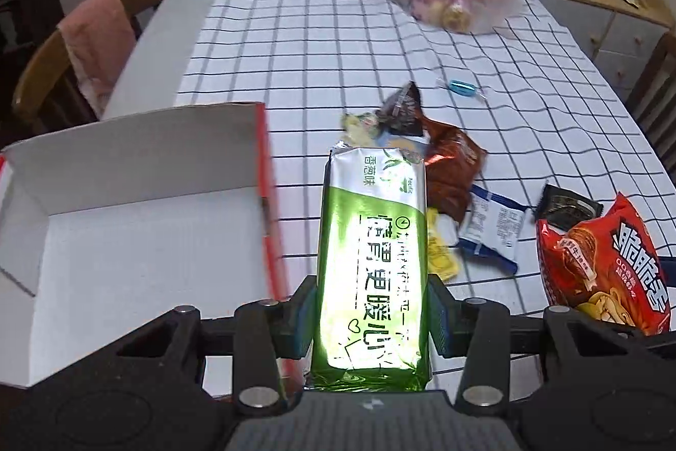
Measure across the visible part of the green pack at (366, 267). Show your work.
True size ≈ 3.9 cm
Opposite edges: (318, 267), (425, 267)
Size in the image = 425 - 318 = 107 px
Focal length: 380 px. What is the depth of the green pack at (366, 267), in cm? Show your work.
Distance = focal length · true size / size in the image = 380 · 3.9 / 107 = 13.9 cm
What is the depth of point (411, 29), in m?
0.563
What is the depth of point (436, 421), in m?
0.055
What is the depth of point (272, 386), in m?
0.063
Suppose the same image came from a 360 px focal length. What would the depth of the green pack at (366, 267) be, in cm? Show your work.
Distance = focal length · true size / size in the image = 360 · 3.9 / 107 = 13.1 cm
